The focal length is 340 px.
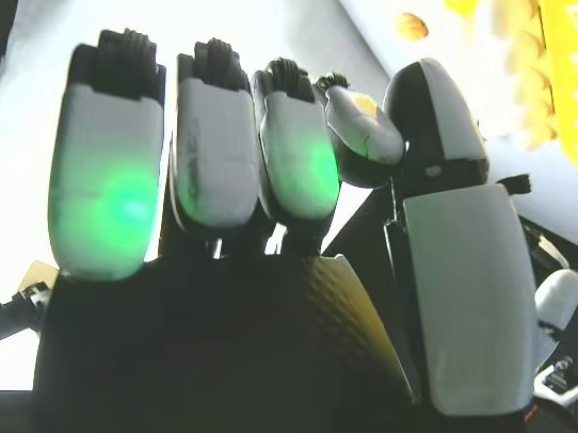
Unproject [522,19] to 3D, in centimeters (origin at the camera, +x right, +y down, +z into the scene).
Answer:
(17.9, -15.2, 24.9)

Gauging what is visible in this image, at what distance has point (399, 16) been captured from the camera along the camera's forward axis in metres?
0.413

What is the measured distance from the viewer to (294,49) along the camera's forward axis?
48.7cm

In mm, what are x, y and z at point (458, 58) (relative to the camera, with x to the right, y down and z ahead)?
(205, -192, 400)

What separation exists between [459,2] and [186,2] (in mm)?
297

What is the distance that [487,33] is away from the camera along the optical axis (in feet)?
0.907

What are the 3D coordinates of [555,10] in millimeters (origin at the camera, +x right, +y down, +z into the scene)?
(182, -142, 219)

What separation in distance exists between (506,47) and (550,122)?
0.400ft

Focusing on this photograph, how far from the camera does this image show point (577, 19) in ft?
0.695

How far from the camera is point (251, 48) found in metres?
0.455

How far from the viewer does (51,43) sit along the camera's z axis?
14.29 inches

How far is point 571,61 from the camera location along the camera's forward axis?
0.241 metres

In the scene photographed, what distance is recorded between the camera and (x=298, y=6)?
0.465m

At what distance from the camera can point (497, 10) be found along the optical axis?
257 mm
